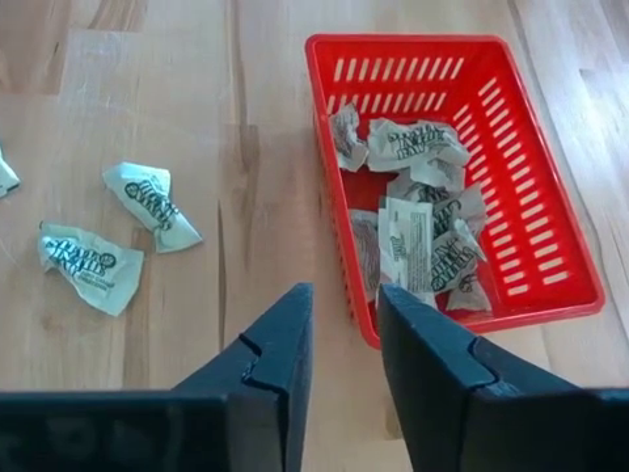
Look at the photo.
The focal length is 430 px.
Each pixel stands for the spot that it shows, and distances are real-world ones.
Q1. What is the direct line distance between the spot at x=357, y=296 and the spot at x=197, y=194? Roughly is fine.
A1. 11 centimetres

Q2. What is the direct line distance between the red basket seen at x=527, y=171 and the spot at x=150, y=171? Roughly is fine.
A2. 19 centimetres

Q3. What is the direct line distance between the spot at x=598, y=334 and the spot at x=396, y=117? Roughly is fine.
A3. 17 centimetres

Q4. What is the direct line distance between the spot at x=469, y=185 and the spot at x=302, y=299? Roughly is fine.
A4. 19 centimetres

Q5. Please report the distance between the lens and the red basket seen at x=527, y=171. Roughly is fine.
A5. 22 centimetres

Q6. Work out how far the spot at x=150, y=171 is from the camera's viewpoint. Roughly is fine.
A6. 22 centimetres

